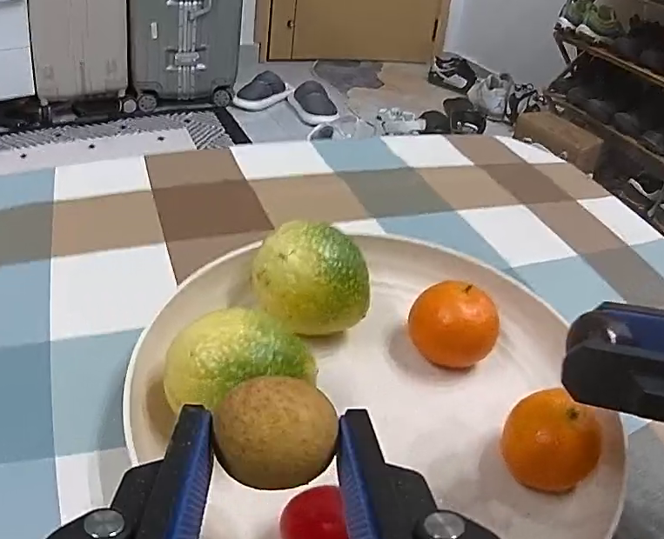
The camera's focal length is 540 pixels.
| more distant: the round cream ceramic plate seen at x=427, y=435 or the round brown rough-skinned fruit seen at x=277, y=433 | the round cream ceramic plate |
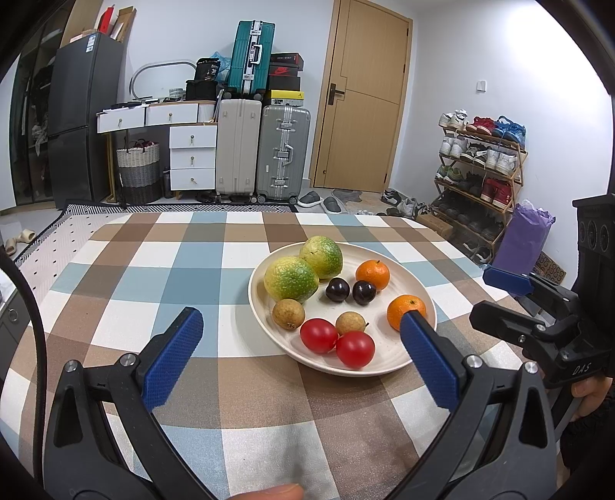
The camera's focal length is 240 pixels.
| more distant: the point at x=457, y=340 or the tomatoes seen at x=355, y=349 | the point at x=457, y=340 |
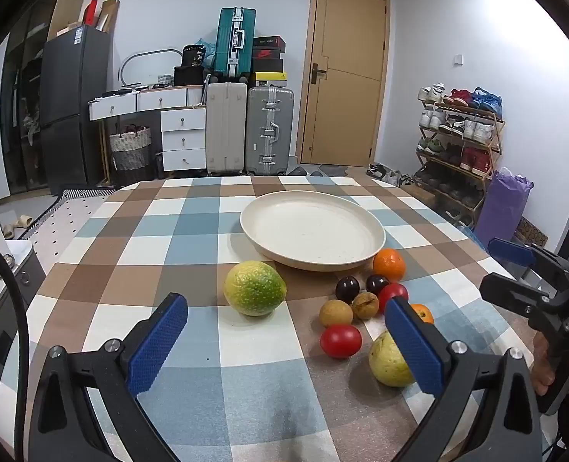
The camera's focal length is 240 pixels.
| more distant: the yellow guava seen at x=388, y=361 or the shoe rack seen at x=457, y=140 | the shoe rack |
